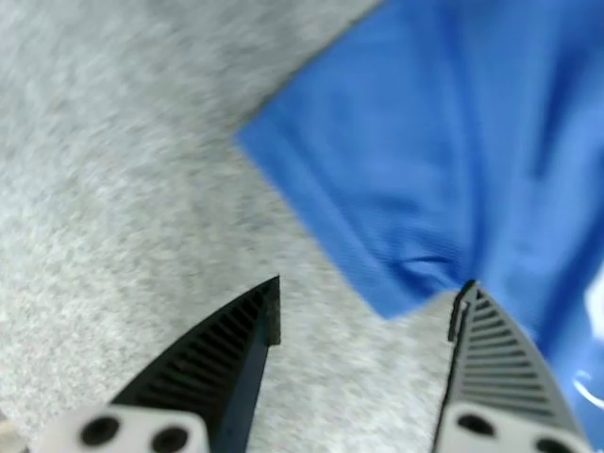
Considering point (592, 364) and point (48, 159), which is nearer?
point (48, 159)

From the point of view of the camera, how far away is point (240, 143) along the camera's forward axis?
173mm

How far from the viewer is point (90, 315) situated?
20.1cm

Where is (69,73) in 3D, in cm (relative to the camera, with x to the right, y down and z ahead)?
(-8.9, -5.9, 16.4)

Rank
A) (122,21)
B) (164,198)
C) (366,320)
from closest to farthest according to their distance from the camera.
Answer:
(122,21), (164,198), (366,320)

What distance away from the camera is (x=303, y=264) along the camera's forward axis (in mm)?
192

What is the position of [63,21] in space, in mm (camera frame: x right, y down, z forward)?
(-88, -76, 158)

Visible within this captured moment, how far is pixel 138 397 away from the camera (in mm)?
81

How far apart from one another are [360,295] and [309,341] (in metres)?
0.034

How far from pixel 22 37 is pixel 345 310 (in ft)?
0.565

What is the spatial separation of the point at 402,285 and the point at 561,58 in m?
0.110

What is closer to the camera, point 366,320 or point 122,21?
point 122,21

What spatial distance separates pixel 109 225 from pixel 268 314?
10.0 centimetres

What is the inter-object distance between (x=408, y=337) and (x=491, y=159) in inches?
3.55

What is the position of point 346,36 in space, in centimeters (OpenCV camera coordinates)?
(1.7, -7.2, 16.0)

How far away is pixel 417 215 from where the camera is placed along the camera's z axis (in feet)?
0.603

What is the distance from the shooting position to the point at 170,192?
18.0 cm

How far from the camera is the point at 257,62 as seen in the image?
16.3cm

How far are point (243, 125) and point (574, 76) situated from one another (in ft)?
0.425

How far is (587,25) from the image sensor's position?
0.159 meters

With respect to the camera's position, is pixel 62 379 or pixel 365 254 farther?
pixel 62 379

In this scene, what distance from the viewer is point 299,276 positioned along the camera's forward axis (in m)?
0.194

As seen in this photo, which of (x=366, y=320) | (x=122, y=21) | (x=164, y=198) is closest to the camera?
(x=122, y=21)
